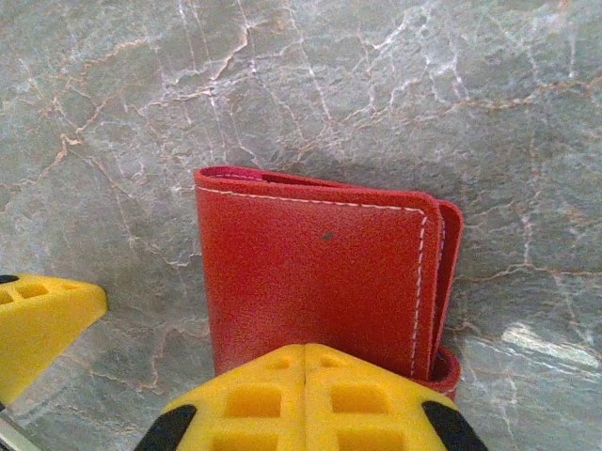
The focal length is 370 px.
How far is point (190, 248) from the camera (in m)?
0.141
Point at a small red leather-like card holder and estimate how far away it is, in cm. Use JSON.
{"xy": [341, 267], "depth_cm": 9.2}
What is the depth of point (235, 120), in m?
0.115
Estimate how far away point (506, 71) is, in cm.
7.9
